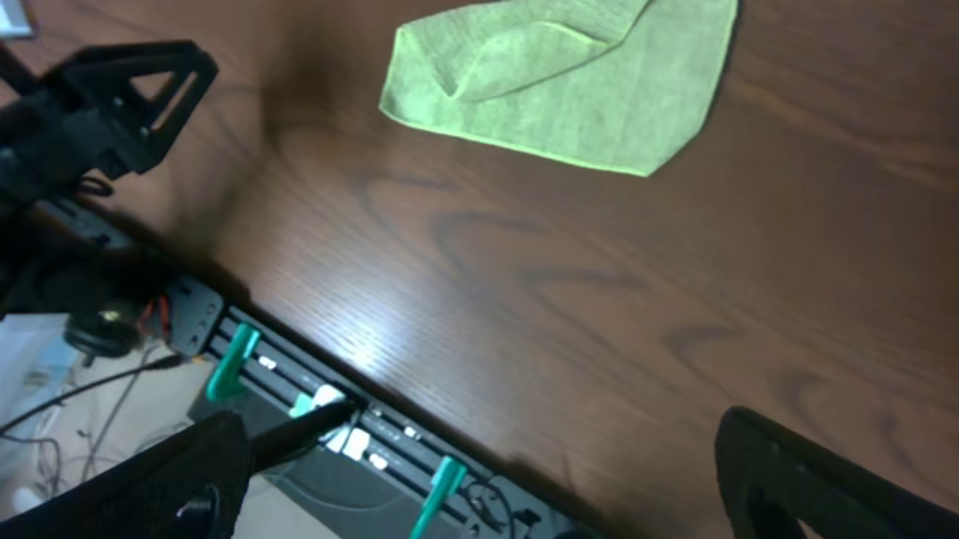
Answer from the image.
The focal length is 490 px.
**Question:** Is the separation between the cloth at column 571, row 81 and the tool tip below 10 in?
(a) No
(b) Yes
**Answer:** a

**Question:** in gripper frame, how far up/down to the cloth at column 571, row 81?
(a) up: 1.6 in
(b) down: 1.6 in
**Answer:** a

